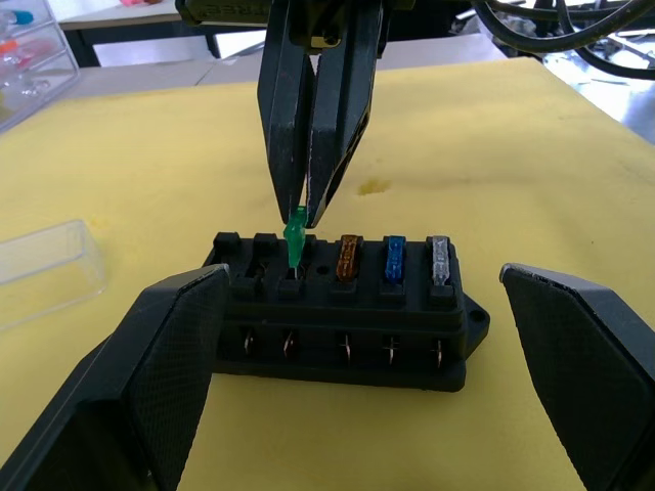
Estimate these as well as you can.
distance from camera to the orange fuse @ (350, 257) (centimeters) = 13.5
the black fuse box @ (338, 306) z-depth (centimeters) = 12.6
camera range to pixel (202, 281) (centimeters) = 8.4
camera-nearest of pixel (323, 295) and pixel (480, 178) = pixel (323, 295)
